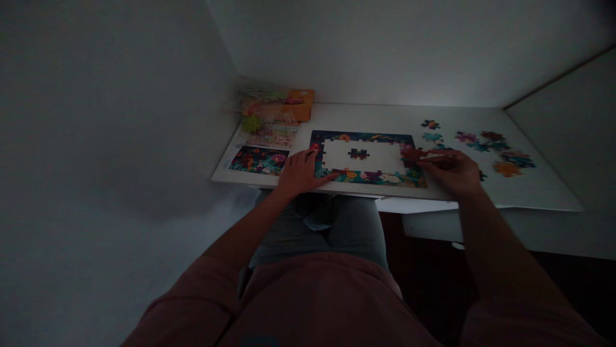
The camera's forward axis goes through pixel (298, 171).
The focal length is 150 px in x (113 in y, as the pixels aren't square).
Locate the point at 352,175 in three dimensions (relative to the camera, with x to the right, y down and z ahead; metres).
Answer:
(0.146, 0.013, 0.399)

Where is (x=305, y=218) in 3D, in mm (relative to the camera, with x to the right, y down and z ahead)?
(40, 329, 786)

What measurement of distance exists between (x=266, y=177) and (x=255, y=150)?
12.2cm

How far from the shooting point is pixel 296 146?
17.92 inches

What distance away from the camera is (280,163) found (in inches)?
16.62

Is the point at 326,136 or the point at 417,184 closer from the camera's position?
the point at 417,184

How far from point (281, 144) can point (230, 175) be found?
19.1 cm

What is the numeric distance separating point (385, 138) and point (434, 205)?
368 mm

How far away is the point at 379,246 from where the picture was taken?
42.4 centimetres

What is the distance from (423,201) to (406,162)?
0.254 metres

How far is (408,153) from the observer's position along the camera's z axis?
391 millimetres

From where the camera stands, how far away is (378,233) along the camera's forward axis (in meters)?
0.457

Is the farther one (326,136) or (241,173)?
(326,136)

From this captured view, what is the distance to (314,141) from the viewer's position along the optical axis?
1.524 ft

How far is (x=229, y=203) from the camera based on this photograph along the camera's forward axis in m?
0.540

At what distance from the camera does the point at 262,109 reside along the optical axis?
0.473 m

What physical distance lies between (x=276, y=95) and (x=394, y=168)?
1.467ft

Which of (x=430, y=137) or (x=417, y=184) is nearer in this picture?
(x=417, y=184)

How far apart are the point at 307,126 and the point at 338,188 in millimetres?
290

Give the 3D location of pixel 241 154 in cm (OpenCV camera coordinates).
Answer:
(-17.4, -6.8, 45.0)

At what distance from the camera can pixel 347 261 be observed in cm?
36.1
